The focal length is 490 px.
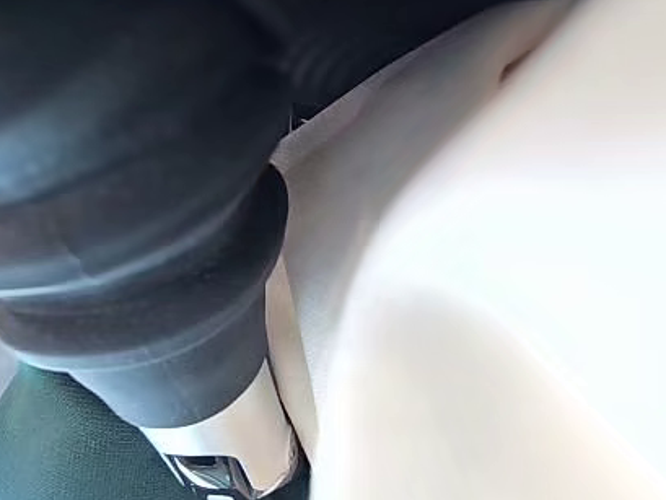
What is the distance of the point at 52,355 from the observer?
8.1 cm

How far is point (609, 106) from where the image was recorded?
0.10 m

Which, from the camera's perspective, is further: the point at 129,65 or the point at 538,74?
the point at 538,74

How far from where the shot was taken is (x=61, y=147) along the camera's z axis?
0.06 metres

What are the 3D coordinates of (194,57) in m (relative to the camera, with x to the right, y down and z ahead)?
(-0.018, -0.025, 0.065)

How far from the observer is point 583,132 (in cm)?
9.9

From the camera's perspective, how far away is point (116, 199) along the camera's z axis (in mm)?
67

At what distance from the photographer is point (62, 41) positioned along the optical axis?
0.182ft

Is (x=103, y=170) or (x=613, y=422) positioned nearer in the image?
(x=103, y=170)

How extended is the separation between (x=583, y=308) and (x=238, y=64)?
3.01 inches

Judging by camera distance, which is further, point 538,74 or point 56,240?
point 538,74

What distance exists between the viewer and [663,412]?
0.09 meters

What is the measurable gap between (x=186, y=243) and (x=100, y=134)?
22 millimetres

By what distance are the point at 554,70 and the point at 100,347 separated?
99 mm

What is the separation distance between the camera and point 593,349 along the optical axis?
99 millimetres

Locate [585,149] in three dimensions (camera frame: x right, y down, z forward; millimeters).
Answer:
(45, -18, 98)

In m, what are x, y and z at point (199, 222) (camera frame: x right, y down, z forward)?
(-0.021, -0.004, 0.076)

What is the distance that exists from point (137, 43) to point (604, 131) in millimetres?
80

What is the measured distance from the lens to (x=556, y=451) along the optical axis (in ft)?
0.34

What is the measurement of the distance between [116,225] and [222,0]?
33 millimetres

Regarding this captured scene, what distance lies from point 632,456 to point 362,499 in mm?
52
